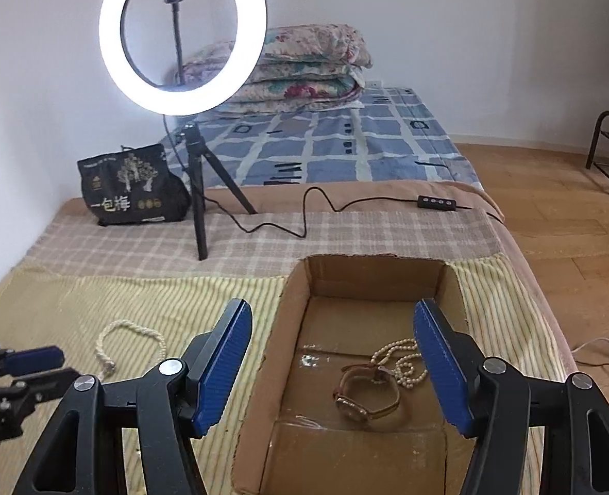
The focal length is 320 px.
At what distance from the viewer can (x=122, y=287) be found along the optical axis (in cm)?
42.6

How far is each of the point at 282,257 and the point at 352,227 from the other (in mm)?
120

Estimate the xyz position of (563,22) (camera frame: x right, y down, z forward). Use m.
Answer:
(1.328, -1.149, 0.900)

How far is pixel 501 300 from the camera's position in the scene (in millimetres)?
329

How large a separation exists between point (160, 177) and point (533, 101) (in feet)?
5.858

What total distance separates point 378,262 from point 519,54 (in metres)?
1.610

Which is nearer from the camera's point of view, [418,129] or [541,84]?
[418,129]

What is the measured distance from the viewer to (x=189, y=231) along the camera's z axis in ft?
1.737

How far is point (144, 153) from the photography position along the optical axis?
0.492 meters

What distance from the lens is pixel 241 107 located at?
1090mm

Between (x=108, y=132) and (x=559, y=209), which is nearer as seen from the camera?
(x=108, y=132)

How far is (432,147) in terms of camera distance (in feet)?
2.475

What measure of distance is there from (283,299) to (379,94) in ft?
4.084

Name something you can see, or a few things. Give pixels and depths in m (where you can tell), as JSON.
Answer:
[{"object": "tripod", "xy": [184, 29]}, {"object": "twisted pearl necklace", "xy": [131, 337]}, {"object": "small pearl string", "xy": [403, 361]}, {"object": "brown-strap watch", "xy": [365, 400], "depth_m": 0.270}, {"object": "cardboard box", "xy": [452, 285], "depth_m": 0.298}]

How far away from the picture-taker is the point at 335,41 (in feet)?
2.902

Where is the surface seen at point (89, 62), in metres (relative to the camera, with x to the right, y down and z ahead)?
(-0.631, -0.500, 0.632)

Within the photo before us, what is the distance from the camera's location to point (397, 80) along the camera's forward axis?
136.9 cm

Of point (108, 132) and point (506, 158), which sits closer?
point (108, 132)
